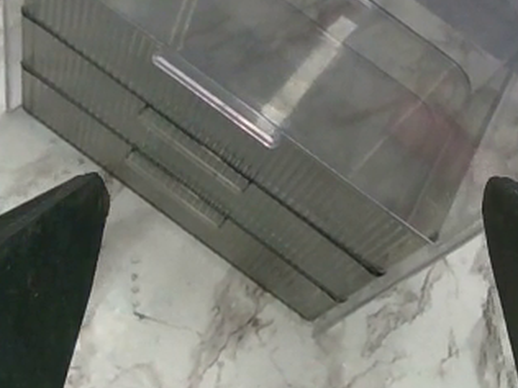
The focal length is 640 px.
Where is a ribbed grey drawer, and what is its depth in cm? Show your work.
Pixel: (205, 221)
Edges: (23, 86), (324, 311)
Size in the image = √((324 - 23)² + (311 - 86)²) = 376 px
Physical size ≈ 23.7 cm
Depth = focal length × physical size / size in the image = 640 × 23.7 / 376 = 40.3 cm
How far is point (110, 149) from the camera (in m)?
0.399
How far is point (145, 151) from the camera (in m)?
0.377
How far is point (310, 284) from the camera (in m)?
0.386
